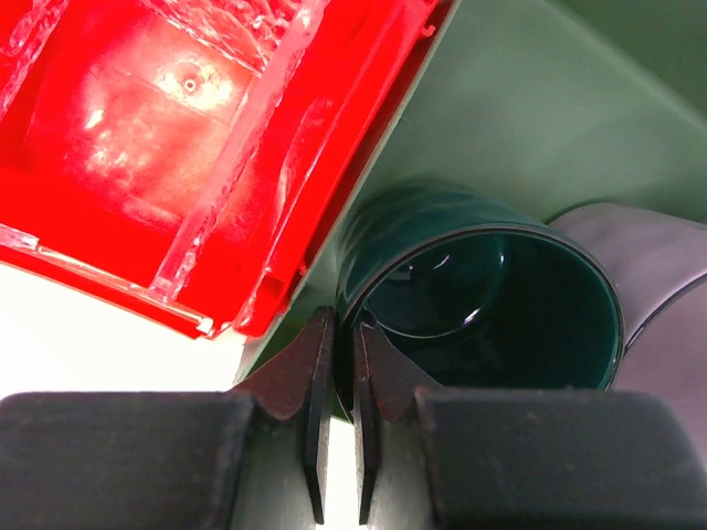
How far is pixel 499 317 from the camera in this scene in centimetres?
18.8

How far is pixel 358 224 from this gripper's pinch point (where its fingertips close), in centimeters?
5.1

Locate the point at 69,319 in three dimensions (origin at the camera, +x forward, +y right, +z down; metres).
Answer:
(0.205, -0.134, 0.027)

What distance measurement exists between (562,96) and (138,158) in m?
0.188

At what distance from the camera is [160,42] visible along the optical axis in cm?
16.8

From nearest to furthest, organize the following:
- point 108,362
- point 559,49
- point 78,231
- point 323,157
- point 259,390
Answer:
point 259,390, point 323,157, point 78,231, point 559,49, point 108,362

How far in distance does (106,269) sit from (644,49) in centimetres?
23.1

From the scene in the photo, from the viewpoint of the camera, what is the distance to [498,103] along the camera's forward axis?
0.192 meters

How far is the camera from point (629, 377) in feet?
0.676

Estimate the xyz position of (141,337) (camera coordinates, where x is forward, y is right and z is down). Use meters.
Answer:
(0.212, -0.103, 0.036)

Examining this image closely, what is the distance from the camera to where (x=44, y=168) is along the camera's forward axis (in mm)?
178

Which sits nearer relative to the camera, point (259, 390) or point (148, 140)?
point (259, 390)

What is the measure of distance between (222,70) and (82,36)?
0.170 feet

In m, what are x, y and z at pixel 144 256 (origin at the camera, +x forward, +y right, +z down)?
(0.173, -0.083, -0.003)

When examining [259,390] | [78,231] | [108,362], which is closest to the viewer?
[259,390]

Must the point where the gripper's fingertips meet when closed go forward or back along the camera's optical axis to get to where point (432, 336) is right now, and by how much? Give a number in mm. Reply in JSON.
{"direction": "forward", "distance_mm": 54}

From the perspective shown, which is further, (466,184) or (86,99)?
(466,184)

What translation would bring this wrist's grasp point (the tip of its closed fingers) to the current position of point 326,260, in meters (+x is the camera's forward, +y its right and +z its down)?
(0.056, -0.009, -0.020)

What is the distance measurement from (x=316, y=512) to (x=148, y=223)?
0.502 ft

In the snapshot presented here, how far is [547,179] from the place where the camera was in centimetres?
20.7

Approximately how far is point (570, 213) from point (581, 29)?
0.081m

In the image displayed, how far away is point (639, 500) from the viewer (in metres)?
0.029

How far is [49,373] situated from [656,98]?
31.9 centimetres

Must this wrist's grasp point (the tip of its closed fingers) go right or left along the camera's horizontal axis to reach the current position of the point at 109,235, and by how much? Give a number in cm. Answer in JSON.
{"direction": "left", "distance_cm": 9.4}

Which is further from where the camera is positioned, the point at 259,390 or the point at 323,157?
the point at 323,157

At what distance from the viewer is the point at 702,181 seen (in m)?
0.213

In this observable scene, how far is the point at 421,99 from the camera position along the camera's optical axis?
187mm
